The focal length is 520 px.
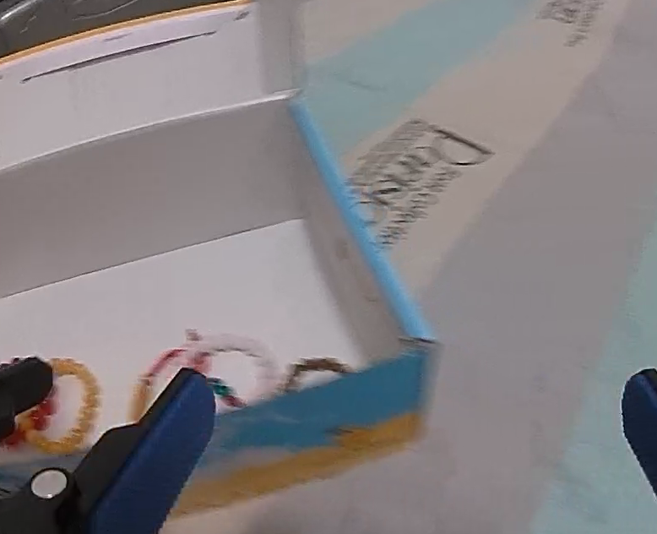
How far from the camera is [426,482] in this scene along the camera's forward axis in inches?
11.69

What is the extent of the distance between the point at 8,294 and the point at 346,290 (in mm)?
313

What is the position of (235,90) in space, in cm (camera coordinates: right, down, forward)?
(-11.3, -20.0, 57.4)

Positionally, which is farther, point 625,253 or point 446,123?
point 446,123

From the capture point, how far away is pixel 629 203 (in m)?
0.447

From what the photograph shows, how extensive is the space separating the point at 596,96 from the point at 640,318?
1.140 feet

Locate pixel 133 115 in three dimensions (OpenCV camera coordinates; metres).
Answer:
(-0.231, -0.168, 0.555)

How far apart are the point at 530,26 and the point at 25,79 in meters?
0.709

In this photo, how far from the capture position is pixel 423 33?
0.687 metres

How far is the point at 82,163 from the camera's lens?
1.166 feet

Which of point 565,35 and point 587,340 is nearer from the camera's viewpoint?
point 587,340

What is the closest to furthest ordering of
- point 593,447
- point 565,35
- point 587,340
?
1. point 593,447
2. point 587,340
3. point 565,35

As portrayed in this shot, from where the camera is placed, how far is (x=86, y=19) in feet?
2.258

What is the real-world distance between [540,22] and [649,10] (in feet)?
0.736

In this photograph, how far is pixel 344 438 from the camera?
0.885 feet

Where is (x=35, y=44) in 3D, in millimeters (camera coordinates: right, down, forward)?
(-455, -313, 637)

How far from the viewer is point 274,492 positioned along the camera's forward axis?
11.76 inches

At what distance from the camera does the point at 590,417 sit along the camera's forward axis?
31.2 cm

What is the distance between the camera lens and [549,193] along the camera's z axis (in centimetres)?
46.2

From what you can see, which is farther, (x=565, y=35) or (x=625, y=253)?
(x=565, y=35)

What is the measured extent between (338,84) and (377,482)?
468mm

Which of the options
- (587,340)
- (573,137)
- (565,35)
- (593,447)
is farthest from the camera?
(565,35)

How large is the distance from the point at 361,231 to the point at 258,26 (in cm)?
39.0
